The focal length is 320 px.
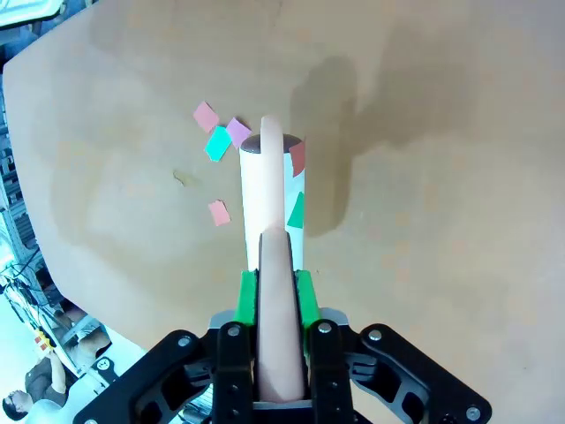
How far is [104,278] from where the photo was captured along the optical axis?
53.3 centimetres

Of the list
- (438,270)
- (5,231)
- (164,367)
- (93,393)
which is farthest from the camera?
(5,231)

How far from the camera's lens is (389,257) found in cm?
26.5

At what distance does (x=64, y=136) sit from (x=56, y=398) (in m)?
2.304

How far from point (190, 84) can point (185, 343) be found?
24.8 cm

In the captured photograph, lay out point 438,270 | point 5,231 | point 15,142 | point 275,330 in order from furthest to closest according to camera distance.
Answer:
1. point 5,231
2. point 15,142
3. point 438,270
4. point 275,330

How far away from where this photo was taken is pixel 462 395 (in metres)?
0.094

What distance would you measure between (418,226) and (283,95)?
15.4 cm

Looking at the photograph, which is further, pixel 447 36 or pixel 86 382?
pixel 86 382

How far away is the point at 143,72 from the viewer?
1.004 ft

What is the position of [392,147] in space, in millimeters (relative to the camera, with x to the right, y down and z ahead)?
(83, -53, 229)

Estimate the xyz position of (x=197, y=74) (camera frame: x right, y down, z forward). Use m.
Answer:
(-0.082, -0.138, 0.280)

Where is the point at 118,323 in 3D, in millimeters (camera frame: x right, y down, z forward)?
(-344, 222, 586)

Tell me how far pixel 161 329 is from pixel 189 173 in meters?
0.307

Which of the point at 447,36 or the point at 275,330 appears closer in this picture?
the point at 275,330

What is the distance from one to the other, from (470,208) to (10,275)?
6.444ft

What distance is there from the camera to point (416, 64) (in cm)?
19.7

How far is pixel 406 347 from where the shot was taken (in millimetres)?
123

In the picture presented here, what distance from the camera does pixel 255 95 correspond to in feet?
0.864

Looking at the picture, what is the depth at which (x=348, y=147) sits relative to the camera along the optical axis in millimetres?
245

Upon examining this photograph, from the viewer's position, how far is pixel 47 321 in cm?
140.5

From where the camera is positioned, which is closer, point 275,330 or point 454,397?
point 454,397

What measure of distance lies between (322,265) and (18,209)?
67.31 inches
